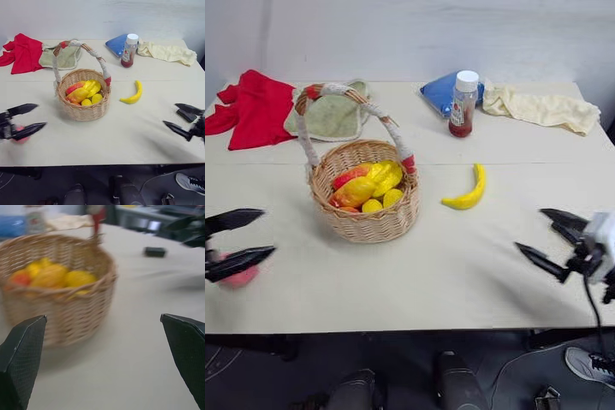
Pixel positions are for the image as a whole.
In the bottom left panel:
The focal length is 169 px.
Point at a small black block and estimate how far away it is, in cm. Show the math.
Position in the image: (155, 252)
Opposite edges: (143, 251), (166, 252)
Span in pixels = √((166 - 143)² + (252 - 251)²) = 23 px
Physical span ≈ 7.5 cm
Distance = focal length · physical span / span in pixels = 169 · 7.5 / 23 = 55.1 cm
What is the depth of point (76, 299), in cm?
18.9
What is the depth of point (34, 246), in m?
0.316
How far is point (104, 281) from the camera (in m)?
0.210
